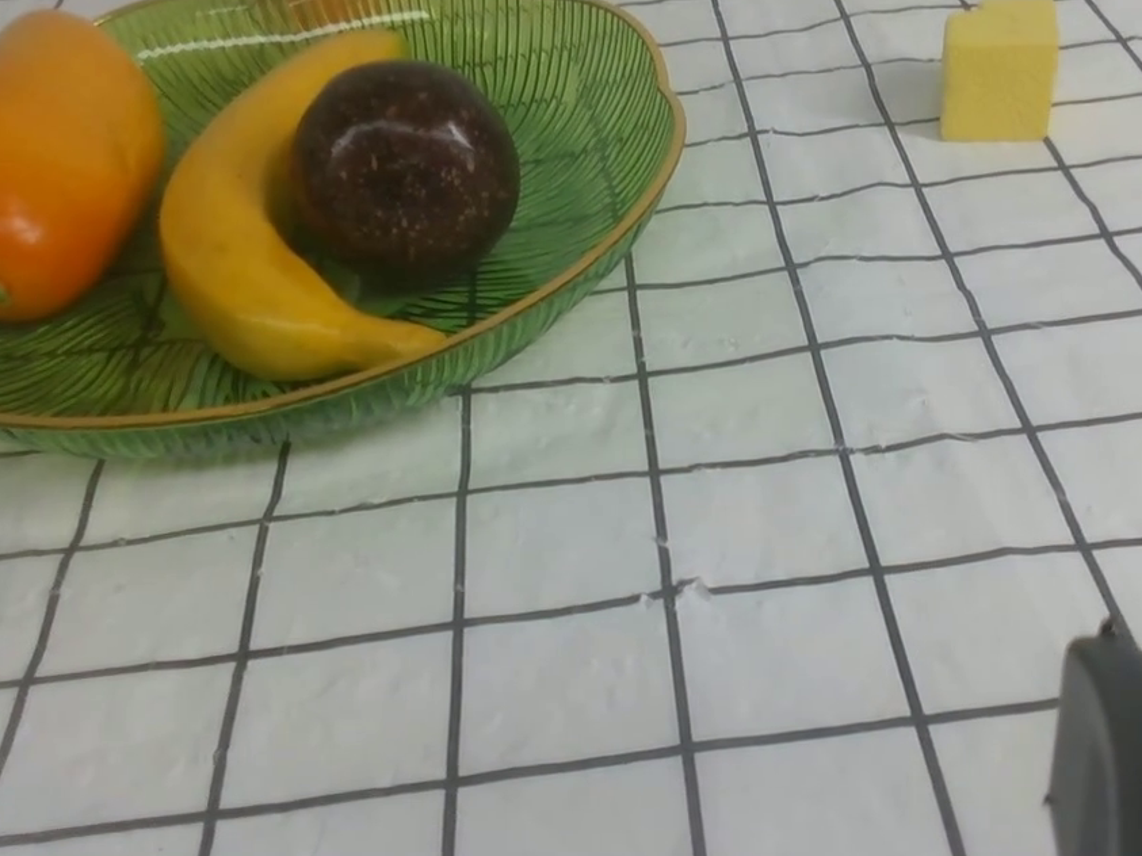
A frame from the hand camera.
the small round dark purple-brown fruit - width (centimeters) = 6.2
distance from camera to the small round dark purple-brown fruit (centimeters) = 33.1
